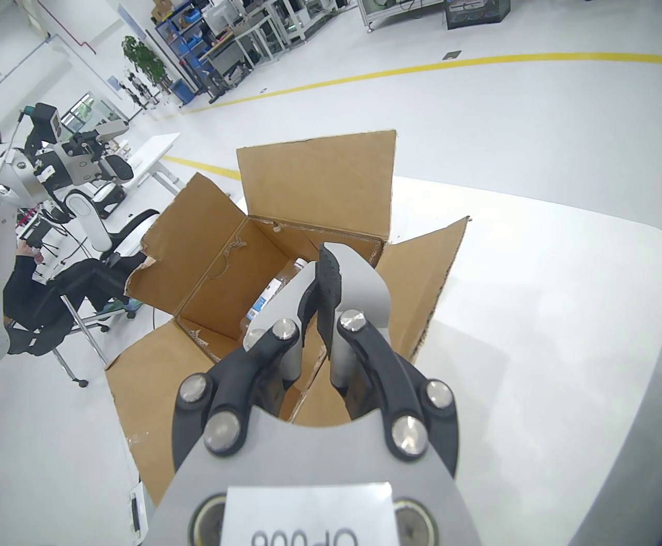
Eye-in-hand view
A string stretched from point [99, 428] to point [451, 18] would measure 4.16 m.
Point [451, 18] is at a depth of 1.99 m.
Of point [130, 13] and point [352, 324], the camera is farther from point [130, 13].
